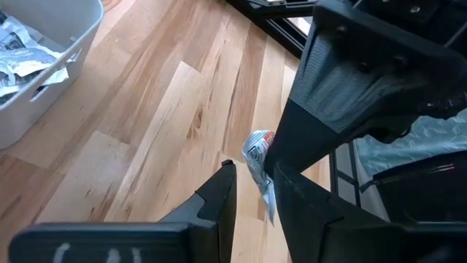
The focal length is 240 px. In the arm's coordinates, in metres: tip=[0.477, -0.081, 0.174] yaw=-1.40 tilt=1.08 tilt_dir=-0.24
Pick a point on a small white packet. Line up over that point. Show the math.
Small white packet: pixel (260, 164)
Going straight down, the gripper lands at: (143, 232)
Error right in the picture ≈ 0.005 m
Error up in the picture ≈ 0.008 m
Picture right, in the arm's axes = (cos(yaw), sin(yaw)) = (cos(-1.40), sin(-1.40)) = (0.170, -0.985)
Picture up, in the arm's axes = (-sin(yaw), cos(yaw)) = (0.985, 0.170)
Move = error right × picture right + error up × picture up = 0.005 × (0.170, -0.985) + 0.008 × (0.985, 0.170) = (0.009, -0.004) m
Target = tip + move = (0.477, -0.081) + (0.009, -0.004) = (0.486, -0.085) m
Length of the move = √(0.009² + (-0.004)²) = 0.010 m
Already lined up (within 0.02 m)? 0.010 < 0.02, so yes
